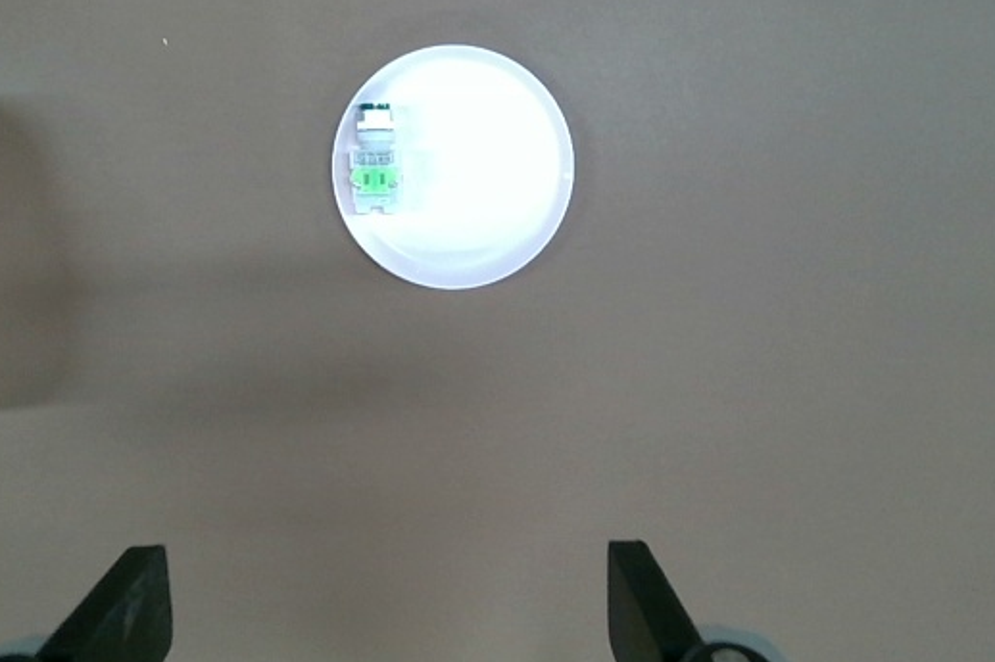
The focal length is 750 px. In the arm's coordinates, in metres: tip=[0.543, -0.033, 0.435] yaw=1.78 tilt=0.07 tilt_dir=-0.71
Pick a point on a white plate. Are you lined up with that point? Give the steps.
White plate: pixel (483, 139)
Going straight down, the gripper lands at: (450, 276)
Error right in the picture ~ 0.026 m
Error up in the picture ~ 0.106 m
Picture right, in the arm's axes = (cos(yaw), sin(yaw)) = (cos(1.78), sin(1.78)) = (-0.208, 0.978)
Picture up, in the arm's axes = (-sin(yaw), cos(yaw)) = (-0.978, -0.208)
Move = error right * picture right + error up * picture up = 0.026 * (-0.208, 0.978) + 0.106 * (-0.978, -0.208) = (-0.109, 0.003) m
Goal = tip + move = (0.543, -0.033) + (-0.109, 0.003) = (0.434, -0.030) m
Distance to move = sqrt((-0.109)**2 + 0.003**2) = 0.109 m
Lined up (within 0.02 m)? 0.109 >= 0.02, so no
